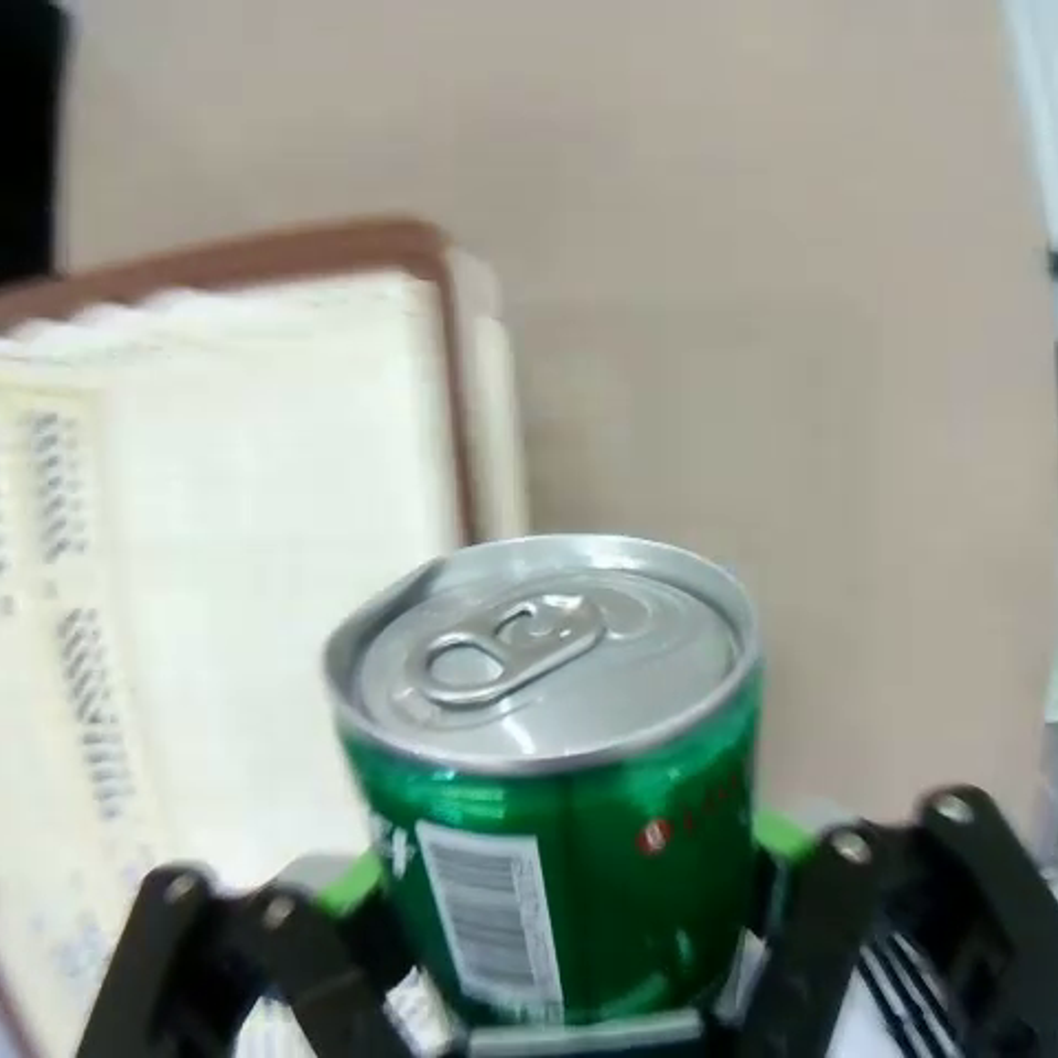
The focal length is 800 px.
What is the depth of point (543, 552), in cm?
12.7
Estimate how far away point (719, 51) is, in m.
0.38
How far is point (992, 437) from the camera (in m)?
0.41
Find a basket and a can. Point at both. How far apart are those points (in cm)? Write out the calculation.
Basket: at (131, 479), depth ≈ 42.2 cm
Can: at (547, 695), depth ≈ 9.6 cm
Difference in the image plane ≈ 23.8 cm
Depth difference = 42.2 − 9.6 = 32.6 cm
Straight-line distance = √(difference in the image plane² + depth difference²) = √(23.8² + 32.6²) = 40.4 cm
